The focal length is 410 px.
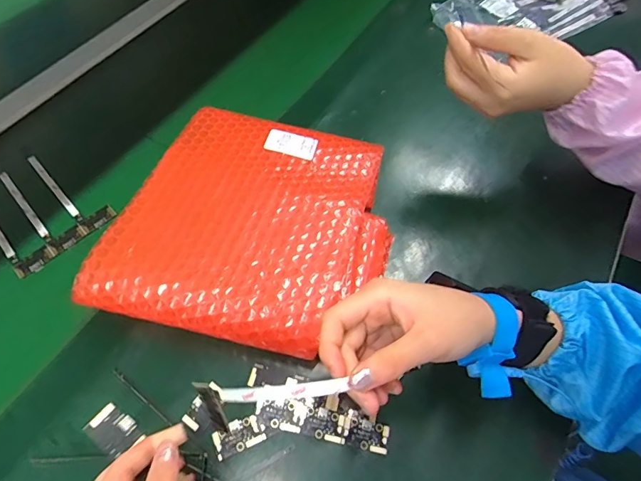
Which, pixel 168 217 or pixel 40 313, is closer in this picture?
pixel 168 217

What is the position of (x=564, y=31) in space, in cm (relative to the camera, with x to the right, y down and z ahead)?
(33.7, -28.9, 56.4)

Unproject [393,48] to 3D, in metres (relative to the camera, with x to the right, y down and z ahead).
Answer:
(0.104, -0.274, 0.575)

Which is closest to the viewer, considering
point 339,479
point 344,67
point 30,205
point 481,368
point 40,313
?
point 481,368

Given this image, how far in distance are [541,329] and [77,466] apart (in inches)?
14.05

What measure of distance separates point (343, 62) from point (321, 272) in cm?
32.3

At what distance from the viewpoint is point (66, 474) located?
307 millimetres

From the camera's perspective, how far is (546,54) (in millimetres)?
344

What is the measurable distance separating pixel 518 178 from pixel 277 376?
34.9 cm

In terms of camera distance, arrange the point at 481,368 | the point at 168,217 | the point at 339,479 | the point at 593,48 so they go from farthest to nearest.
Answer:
the point at 593,48 → the point at 168,217 → the point at 339,479 → the point at 481,368

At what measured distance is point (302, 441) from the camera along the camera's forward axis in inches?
12.65

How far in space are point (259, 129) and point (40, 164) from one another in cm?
27.6

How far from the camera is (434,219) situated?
438mm

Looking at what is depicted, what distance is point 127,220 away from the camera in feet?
1.123

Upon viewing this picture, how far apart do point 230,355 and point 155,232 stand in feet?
0.412

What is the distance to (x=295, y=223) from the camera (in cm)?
36.8

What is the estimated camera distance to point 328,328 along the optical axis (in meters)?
0.247

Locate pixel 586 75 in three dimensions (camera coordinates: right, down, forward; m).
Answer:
(0.232, -0.144, 0.357)

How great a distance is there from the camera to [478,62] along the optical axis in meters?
0.351

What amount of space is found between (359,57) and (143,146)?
306 mm

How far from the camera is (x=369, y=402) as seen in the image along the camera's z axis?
237mm

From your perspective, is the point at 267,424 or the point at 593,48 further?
the point at 593,48

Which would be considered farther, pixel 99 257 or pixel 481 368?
pixel 99 257
